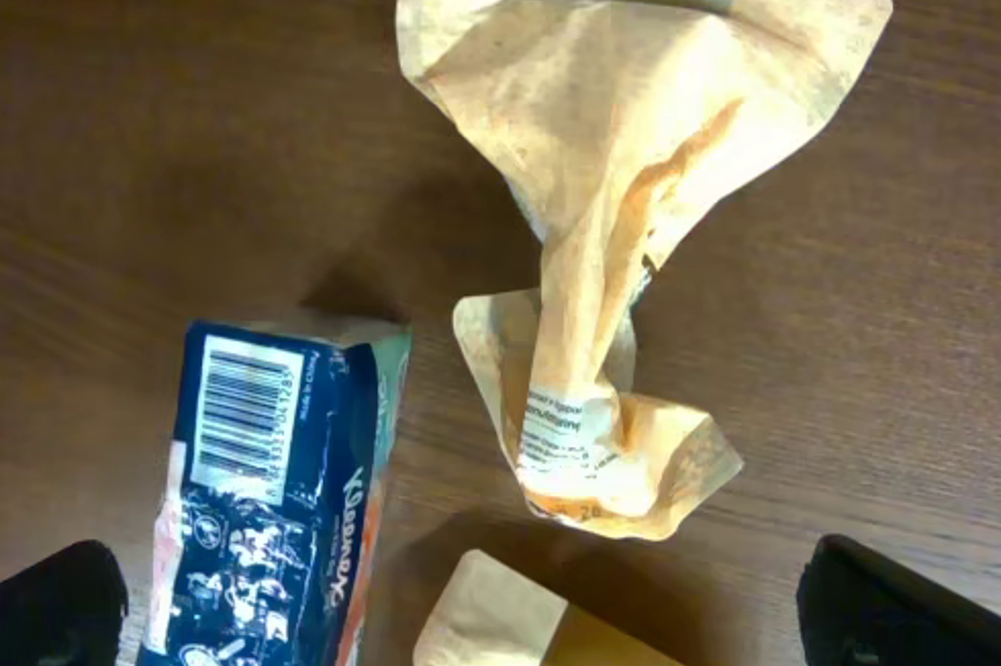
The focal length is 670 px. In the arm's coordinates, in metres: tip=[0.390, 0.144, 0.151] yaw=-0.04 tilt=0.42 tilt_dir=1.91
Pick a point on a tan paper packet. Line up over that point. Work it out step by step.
Tan paper packet: pixel (636, 94)
Where the gripper would land: (532, 442)
Gap right in the image ≈ 0.027 m
Gap up in the image ≈ 0.099 m
Image right, in the arm's axes = (cos(yaw), sin(yaw)) = (cos(-0.04), sin(-0.04)) = (0.999, -0.040)
Image up, in the arm's axes = (-sin(yaw), cos(yaw)) = (0.040, 0.999)
Move = gap right × image right + gap up × image up = 0.027 × (0.999, -0.040) + 0.099 × (0.040, 0.999) = (0.031, 0.098) m
New position = tip + move = (0.390, 0.144) + (0.031, 0.098) = (0.421, 0.242) m
Length of the move = √(0.031² + 0.098²) = 0.103 m
Lined up before moving (within 0.02 m)? 0.103 ≥ 0.02, so no
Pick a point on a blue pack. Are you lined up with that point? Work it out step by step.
Blue pack: pixel (272, 501)
Where the gripper would land: (532, 442)
Gap right in the image ≈ -0.075 m
Gap up in the image ≈ -0.020 m
Image right, in the arm's axes = (cos(yaw), sin(yaw)) = (cos(-0.04), sin(-0.04)) = (0.999, -0.040)
Image up, in the arm's axes = (-sin(yaw), cos(yaw)) = (0.040, 0.999)
Move = gap right × image right + gap up × image up = -0.075 × (0.999, -0.040) + (-0.020) × (0.040, 0.999) = (-0.076, -0.017) m
New position = tip + move = (0.390, 0.144) + (-0.076, -0.017) = (0.314, 0.127) m
Length of the move = √((-0.076)² + (-0.017)²) = 0.078 m
Lined up (within 0.02 m)? 0.078 ≥ 0.02, so no
